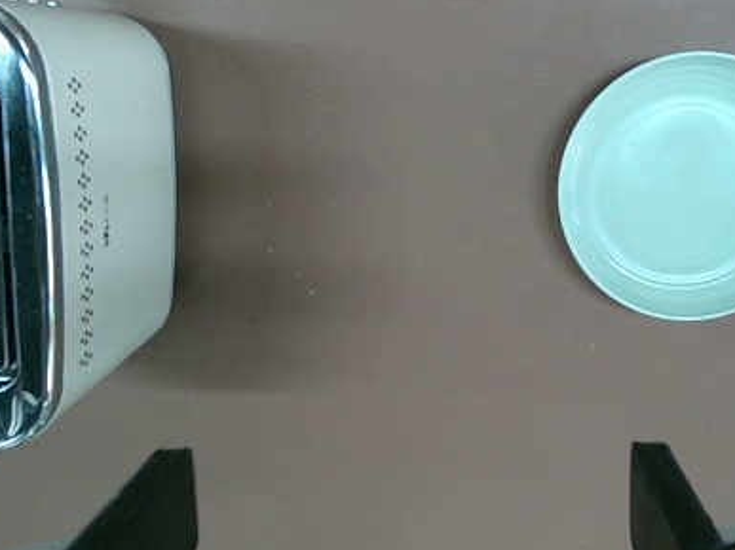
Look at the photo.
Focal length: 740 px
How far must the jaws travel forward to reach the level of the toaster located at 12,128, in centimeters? That'd be 21.0 cm.
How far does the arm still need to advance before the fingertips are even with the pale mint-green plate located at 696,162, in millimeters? That'd be 390 mm.
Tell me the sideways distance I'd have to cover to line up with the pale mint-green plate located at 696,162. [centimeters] 18.3 cm to the right.
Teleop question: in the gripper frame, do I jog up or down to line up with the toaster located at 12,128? Move up.
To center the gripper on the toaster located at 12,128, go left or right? For the toaster located at 12,128, it's left.
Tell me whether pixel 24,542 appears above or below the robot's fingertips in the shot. In the shot, pixel 24,542 is below the robot's fingertips.
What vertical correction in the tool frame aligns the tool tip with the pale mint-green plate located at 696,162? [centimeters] Move 4.5 cm up.
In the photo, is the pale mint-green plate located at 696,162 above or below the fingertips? In the photo, the pale mint-green plate located at 696,162 is above the fingertips.
